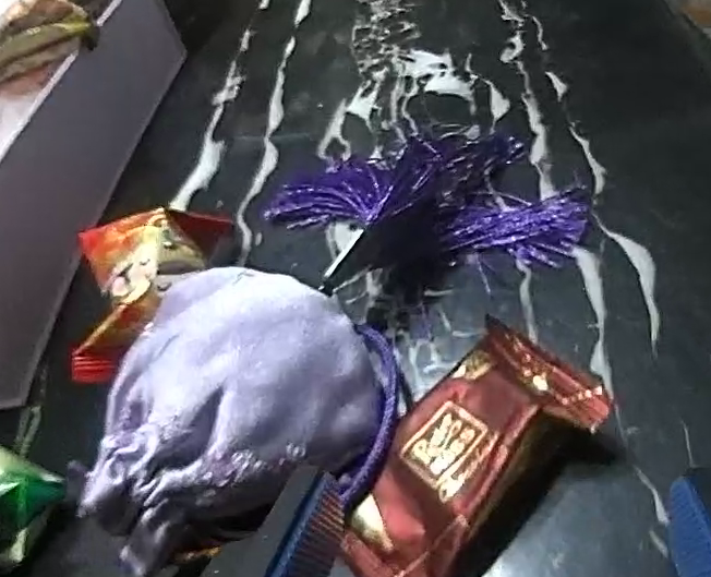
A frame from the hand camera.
- How far does the spot at (409, 317) lie from the point of view of this shot?
A: 27.3 cm
B: 18.2 cm
- B
- So how far away from us is the spot at (602, 573) in this picture?
A: 12.1 cm
B: 17.4 cm
- A
- distance camera the spot at (464, 60)
A: 16.9 cm
B: 7.2 cm
C: 11.0 cm
D: 26.0 cm
- D
- Hey, which is nearer the camera, the spot at (597, 118) or the spot at (573, 256)?
A: the spot at (597, 118)
B: the spot at (573, 256)
- B
- I want to know how far the spot at (258, 202) is from the camera.
A: 11.8 cm
B: 23.9 cm
- B
- Give the depth of the spot at (491, 143) relative to the camera.
A: 42.2 cm
B: 21.6 cm
- B
- How far off is the spot at (597, 118) from the spot at (464, 60)?
A: 10.9 cm
B: 4.6 cm
C: 7.1 cm
D: 3.0 cm
- C
